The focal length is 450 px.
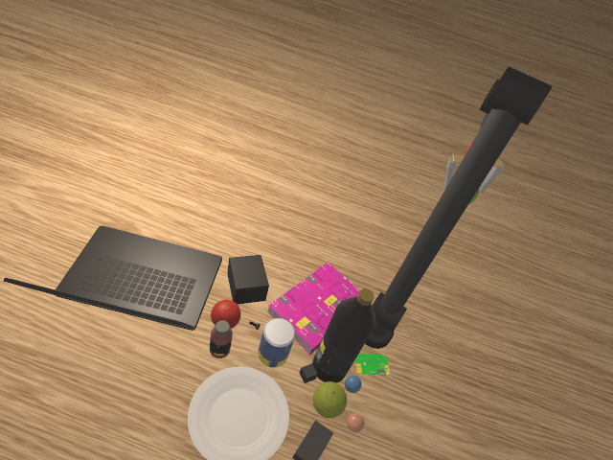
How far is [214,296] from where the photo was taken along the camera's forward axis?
1170 millimetres

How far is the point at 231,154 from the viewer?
156.8 cm

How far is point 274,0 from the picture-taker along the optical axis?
8.387 ft

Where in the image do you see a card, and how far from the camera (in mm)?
(372, 364), 1127 mm

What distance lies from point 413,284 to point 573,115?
1.874 metres

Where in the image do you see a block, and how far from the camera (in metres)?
[307,373], 1.047 metres

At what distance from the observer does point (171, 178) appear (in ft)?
4.694

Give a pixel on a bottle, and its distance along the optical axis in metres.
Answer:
(220,339), 1.003 metres

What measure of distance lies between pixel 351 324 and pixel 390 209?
719mm

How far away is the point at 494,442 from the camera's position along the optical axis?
1.054m

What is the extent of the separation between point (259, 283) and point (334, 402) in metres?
0.343

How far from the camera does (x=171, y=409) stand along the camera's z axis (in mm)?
961

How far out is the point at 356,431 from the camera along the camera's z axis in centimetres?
98.5

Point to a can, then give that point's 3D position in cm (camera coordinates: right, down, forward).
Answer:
[276, 342], at (-6.7, 24.9, 99.4)

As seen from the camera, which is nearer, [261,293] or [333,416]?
[333,416]

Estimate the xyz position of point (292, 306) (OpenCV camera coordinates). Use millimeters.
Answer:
(-36, 197, 1161)

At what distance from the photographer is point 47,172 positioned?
1.343 m

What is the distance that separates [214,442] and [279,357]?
8.64 inches

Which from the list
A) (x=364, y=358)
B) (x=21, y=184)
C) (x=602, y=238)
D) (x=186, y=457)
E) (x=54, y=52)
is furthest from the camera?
(x=54, y=52)

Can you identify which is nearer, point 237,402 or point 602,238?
point 237,402

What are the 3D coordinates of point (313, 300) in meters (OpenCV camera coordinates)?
(0.019, 0.186, 1.186)
